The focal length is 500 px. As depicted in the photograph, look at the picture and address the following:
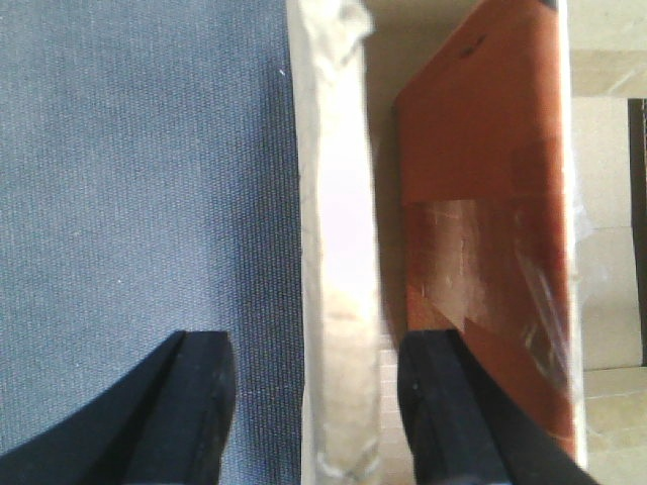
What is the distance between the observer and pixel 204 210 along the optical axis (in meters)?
0.27

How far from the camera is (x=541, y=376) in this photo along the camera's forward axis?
12.4 centimetres

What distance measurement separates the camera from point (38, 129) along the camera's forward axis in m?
0.26

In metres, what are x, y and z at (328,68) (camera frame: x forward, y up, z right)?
(0.081, 0.025, 0.003)

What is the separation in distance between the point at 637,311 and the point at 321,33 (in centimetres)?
26.8

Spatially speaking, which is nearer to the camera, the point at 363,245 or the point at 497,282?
the point at 363,245

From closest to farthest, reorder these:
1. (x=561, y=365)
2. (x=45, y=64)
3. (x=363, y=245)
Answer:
(x=363, y=245) → (x=561, y=365) → (x=45, y=64)

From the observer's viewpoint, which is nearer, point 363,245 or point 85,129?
point 363,245

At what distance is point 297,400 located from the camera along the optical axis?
0.27 meters

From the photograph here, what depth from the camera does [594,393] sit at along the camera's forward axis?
0.790 ft

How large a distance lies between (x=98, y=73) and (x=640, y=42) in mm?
245

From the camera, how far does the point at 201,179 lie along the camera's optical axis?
265 millimetres

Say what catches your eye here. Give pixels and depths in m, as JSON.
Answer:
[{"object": "inner box", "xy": [475, 152], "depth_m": 0.159}, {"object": "carpet", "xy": [142, 173], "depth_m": 0.264}]

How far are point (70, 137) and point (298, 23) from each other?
218mm

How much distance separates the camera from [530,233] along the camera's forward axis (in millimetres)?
125

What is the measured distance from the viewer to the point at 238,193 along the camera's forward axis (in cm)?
26.6

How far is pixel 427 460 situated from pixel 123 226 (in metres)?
0.22

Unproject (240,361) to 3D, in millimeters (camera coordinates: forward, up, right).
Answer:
(266, -75, -38)
